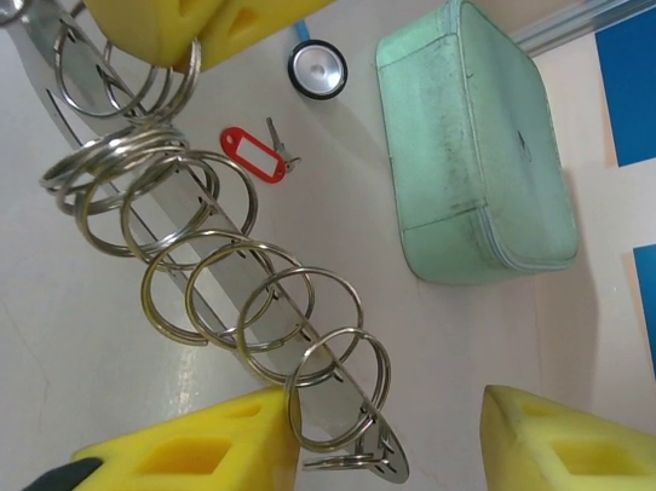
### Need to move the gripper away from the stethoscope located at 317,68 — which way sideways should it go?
right

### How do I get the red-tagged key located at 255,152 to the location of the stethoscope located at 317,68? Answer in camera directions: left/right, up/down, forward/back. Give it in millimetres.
33 right, 74 up, 51 forward

